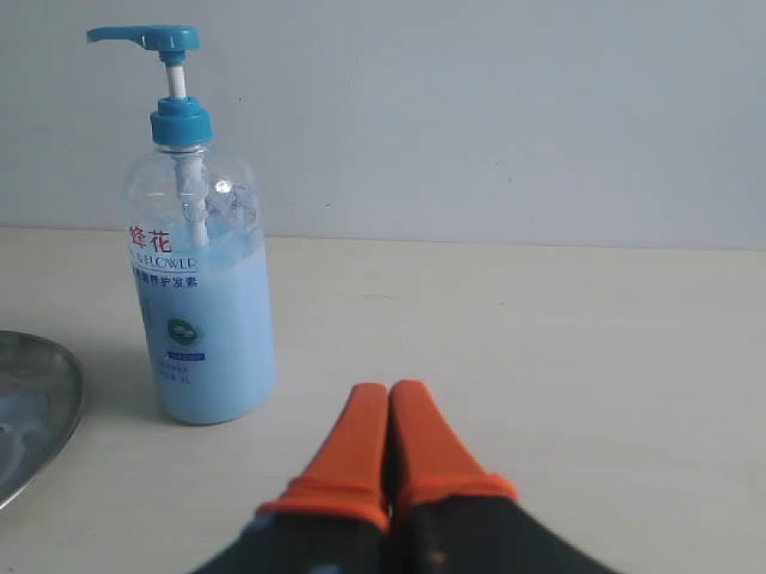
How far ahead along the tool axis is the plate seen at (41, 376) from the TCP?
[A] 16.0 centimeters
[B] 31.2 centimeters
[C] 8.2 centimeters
B

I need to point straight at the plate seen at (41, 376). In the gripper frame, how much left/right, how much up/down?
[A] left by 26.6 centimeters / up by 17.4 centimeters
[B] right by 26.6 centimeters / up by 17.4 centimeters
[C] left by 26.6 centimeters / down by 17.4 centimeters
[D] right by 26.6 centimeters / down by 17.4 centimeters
C

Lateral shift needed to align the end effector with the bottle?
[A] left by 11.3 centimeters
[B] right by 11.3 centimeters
A

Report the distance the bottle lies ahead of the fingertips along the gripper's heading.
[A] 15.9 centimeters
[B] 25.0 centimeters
B

